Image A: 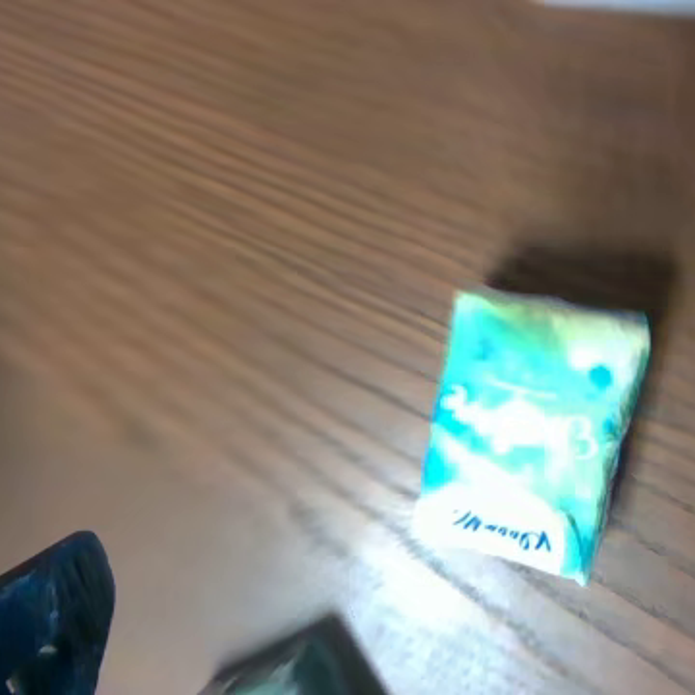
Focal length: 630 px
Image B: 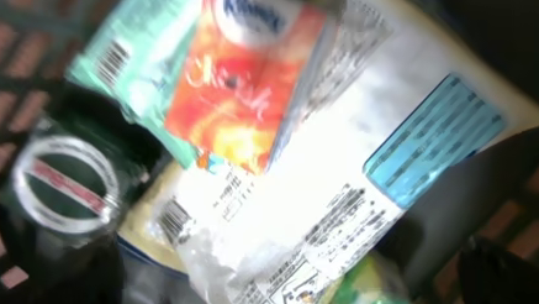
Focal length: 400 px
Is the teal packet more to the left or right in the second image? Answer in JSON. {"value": "left"}
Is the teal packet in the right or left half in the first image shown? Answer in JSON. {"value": "right"}
